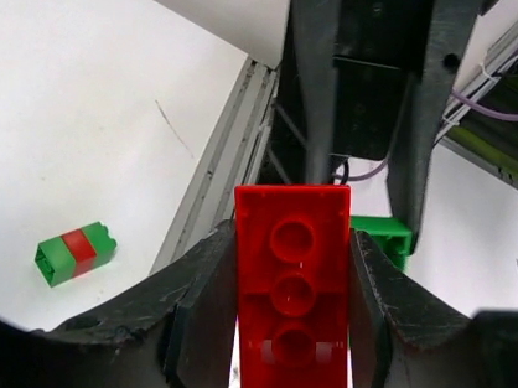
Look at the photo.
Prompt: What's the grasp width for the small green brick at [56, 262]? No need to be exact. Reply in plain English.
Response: Side to side, the width of the small green brick at [56, 262] is about 3 cm.

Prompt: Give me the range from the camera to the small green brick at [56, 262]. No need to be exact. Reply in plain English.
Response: Measured from the camera, the small green brick at [56, 262] is 42 cm away.

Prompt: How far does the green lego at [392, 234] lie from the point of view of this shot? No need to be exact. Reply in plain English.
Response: The z-distance from the camera to the green lego at [392, 234] is 18 cm.

